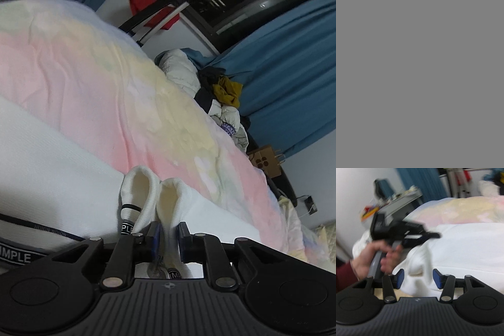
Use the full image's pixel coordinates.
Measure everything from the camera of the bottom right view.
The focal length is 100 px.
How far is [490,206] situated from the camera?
1.154 ft

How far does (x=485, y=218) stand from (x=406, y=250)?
35.5cm

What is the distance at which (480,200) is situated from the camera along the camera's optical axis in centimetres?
42.2

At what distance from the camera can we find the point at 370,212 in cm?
124.7

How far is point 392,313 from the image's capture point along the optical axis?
0.152 ft

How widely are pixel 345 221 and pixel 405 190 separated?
1.571 m

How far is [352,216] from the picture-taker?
1.382 meters

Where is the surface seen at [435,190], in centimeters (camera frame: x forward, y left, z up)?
(163.1, -31.6, 124.5)

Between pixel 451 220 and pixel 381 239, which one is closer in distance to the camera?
pixel 381 239

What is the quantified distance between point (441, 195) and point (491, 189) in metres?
1.139

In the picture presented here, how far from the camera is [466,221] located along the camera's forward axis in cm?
37.2

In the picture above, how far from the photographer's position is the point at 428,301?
57 millimetres

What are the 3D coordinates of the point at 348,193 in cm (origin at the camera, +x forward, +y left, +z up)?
(116.2, 132.6, 107.5)

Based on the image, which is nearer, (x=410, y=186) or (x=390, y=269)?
(x=390, y=269)

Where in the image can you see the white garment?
(475, 248)

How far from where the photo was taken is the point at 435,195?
173.1 cm

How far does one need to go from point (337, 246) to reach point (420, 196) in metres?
1.984

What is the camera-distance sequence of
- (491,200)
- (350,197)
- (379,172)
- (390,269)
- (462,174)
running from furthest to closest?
(379,172)
(350,197)
(462,174)
(491,200)
(390,269)
